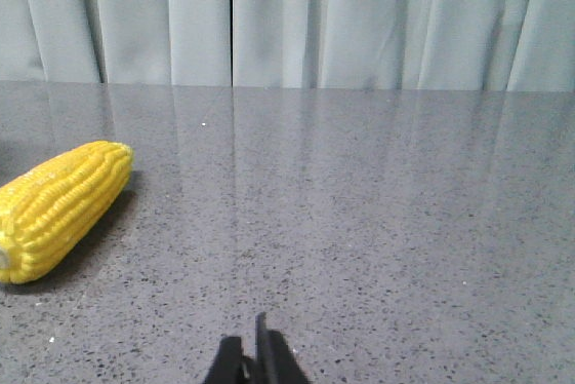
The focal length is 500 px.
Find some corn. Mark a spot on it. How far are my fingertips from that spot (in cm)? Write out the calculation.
Where the fingertips would meet: pixel (256, 373), depth ≈ 11.7 cm
Corn: pixel (25, 228), depth ≈ 26.6 cm
Ahead = object depth - fingertip depth = 26.6 - 11.7 = 14.9 cm
Right of the fingertips ≈ -11.7 cm
Down from the fingertips ≈ -3.5 cm
Distance = sqrt(ahead^2 + right^2 + down^2) = sqrt(14.9^2 + (-11.7)^2 + (-3.5)^2) = 19.3 cm
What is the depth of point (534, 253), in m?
0.319
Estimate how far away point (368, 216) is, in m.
0.364
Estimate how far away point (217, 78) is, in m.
0.756
